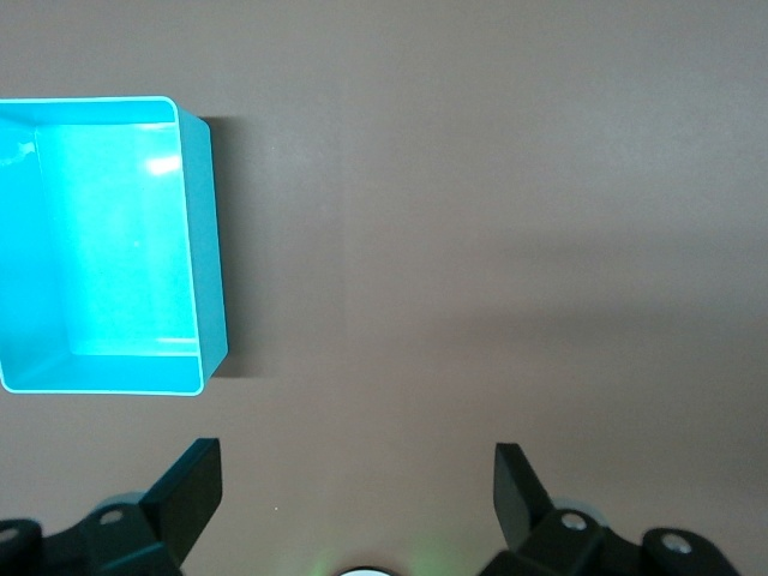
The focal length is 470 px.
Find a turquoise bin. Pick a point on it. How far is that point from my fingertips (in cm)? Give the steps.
Where the fingertips would meet: pixel (358, 468), depth ≈ 16.4 cm
Turquoise bin: pixel (113, 300), depth ≈ 61.5 cm
Forward = object depth - fingertip depth = 61.5 - 16.4 = 45.1 cm
Right of the fingertips ≈ -35.5 cm
Down from the fingertips ≈ -5.2 cm
Straight-line distance = √(forward² + right² + down²) = √(45.1² + (-35.5)² + (-5.2)²) = 57.6 cm
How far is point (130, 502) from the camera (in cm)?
11.0
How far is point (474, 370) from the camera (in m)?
0.61
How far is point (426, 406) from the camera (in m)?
0.63
